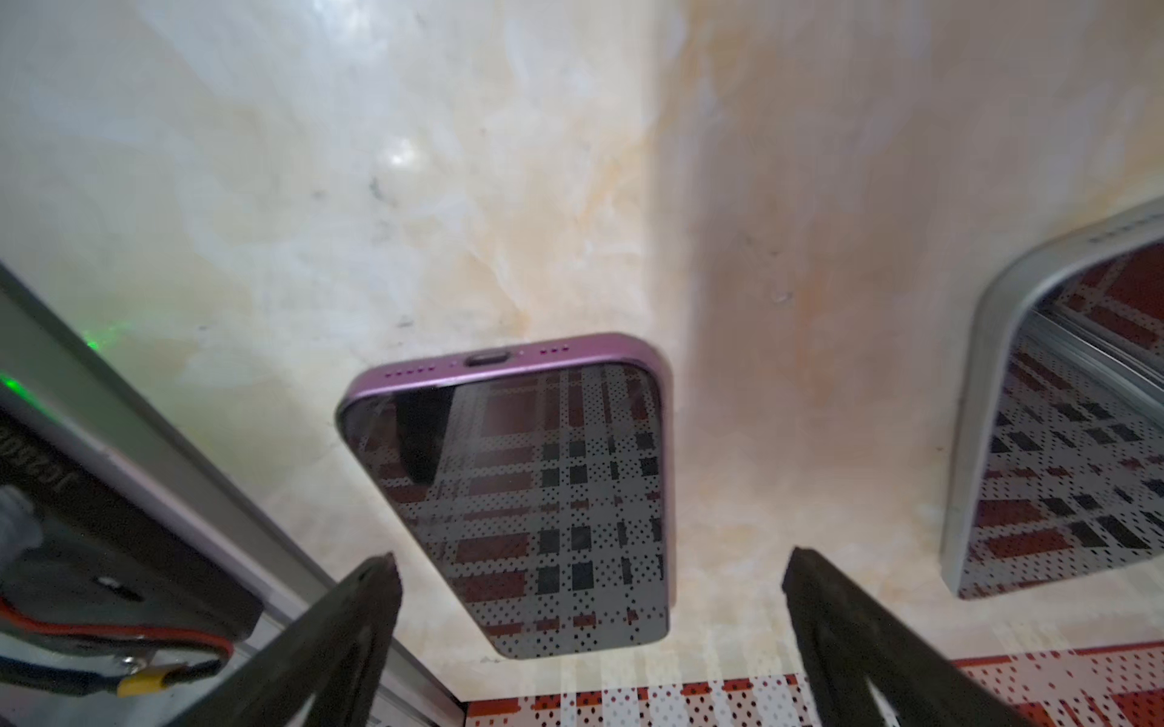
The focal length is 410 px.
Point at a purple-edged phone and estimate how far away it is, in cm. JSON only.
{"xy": [511, 445], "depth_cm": 10.1}
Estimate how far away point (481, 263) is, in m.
0.078
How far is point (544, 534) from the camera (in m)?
0.125
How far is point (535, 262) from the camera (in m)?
0.078
